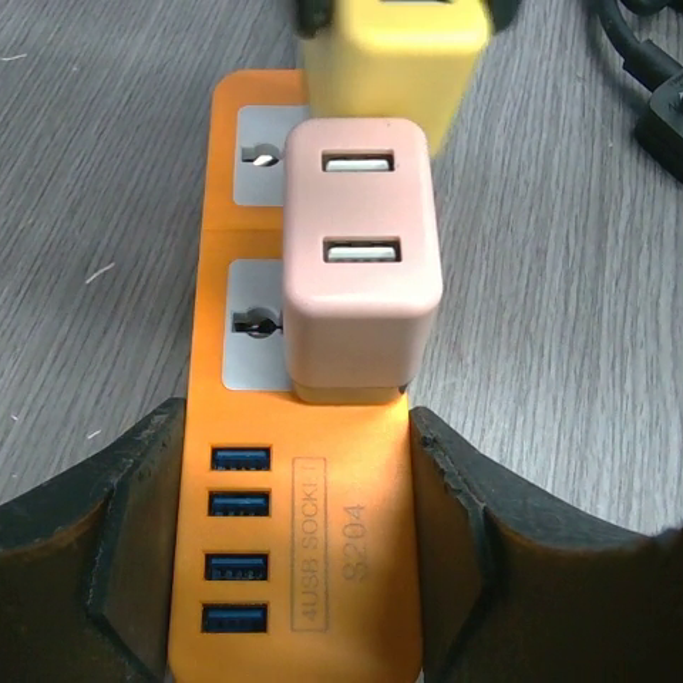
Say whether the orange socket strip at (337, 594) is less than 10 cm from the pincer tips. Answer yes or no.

yes

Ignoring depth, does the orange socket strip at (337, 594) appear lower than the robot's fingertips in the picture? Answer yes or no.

yes

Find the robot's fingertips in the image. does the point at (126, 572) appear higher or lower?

lower

